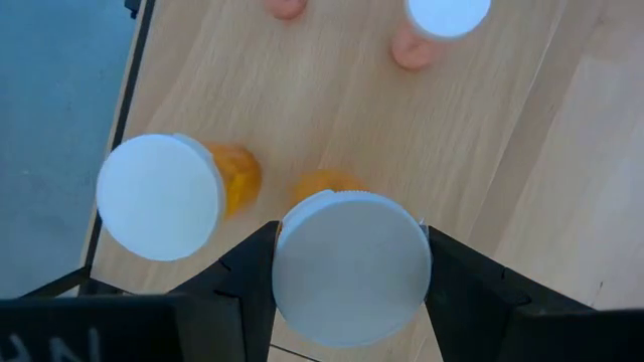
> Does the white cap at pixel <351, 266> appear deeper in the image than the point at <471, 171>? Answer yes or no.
no
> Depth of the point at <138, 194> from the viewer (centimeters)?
Somewhere near 11 cm.
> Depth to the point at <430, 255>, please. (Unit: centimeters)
Somewhere near 8 cm.
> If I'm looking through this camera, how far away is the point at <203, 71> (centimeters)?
Depth: 17 cm.
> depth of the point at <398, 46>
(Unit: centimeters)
About 16 cm.
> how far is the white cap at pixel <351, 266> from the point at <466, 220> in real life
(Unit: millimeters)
Roughly 112 mm.
